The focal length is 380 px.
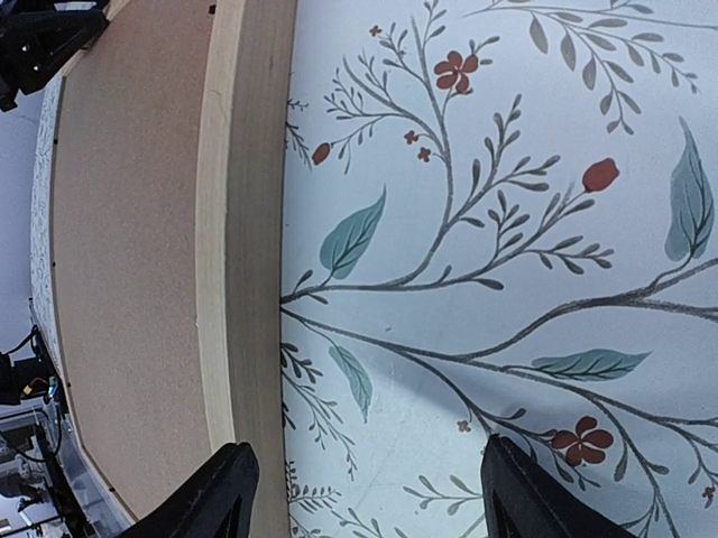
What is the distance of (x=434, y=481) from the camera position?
0.108 meters

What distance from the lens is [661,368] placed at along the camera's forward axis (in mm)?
71

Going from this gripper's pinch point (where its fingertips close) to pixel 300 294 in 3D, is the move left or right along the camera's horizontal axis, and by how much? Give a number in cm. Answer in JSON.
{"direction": "left", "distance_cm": 2.3}

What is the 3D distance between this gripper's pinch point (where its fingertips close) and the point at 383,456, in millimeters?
28

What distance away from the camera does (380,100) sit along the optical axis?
108 millimetres

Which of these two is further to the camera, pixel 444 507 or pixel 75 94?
pixel 75 94

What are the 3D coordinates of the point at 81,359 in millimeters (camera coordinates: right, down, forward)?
(-266, 88, 290)

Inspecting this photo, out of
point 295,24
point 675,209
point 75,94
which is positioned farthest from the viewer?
point 75,94

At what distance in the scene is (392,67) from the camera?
0.105 m

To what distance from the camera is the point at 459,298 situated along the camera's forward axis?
0.100 meters

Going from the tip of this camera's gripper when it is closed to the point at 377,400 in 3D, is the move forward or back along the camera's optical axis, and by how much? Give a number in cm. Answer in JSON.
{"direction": "forward", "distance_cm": 2.4}

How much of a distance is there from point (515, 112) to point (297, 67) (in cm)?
8.1

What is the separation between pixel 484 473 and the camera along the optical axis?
3.62 inches

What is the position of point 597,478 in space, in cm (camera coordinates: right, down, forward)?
(6.4, 5.7, 7.9)

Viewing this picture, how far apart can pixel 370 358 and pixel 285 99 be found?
95mm

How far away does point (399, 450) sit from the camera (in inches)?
4.51

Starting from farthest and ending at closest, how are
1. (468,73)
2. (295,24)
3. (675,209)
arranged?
1. (295,24)
2. (468,73)
3. (675,209)

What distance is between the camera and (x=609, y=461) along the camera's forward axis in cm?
7.8

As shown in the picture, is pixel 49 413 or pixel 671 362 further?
pixel 49 413

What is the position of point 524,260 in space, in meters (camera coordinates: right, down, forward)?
(0.041, -0.002, 0.090)

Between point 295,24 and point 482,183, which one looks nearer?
point 482,183

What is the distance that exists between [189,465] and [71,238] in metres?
0.230

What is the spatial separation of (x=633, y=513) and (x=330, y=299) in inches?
4.60

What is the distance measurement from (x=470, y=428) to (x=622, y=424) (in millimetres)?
43

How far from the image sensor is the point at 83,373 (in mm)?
291

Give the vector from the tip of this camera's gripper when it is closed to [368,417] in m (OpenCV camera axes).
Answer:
(0.001, -0.002, 0.027)

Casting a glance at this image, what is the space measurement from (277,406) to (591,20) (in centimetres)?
16.5
